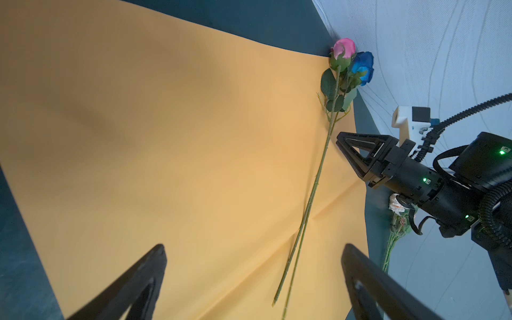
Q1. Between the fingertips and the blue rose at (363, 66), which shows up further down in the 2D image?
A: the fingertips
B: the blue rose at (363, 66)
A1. A

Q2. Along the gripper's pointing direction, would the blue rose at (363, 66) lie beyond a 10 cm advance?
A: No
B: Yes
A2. B

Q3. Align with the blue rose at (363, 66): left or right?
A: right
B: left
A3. A

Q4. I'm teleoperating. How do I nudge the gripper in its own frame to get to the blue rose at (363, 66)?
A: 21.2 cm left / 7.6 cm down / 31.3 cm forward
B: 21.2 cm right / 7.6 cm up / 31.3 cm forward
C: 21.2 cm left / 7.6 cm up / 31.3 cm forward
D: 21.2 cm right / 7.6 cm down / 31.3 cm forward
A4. B

